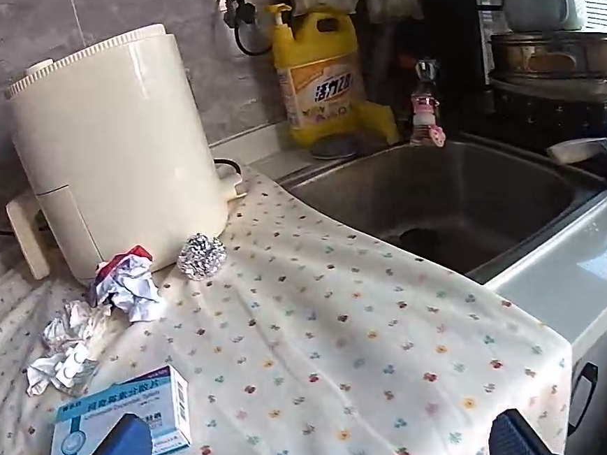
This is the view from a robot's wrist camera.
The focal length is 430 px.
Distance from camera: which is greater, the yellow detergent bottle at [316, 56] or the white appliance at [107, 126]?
The yellow detergent bottle.

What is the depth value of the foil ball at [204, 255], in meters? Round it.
0.40 meters.

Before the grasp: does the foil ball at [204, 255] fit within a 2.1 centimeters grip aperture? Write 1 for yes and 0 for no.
0

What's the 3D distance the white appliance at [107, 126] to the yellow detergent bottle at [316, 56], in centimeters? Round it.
37 centimeters.

